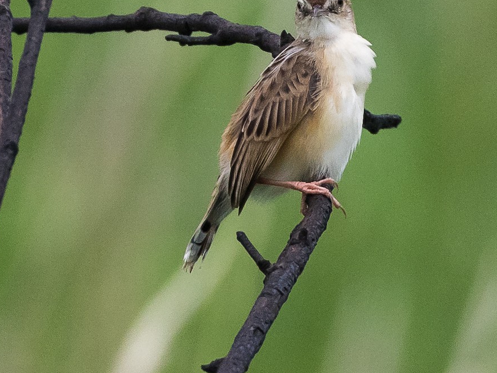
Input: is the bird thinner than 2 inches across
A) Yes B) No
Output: A)
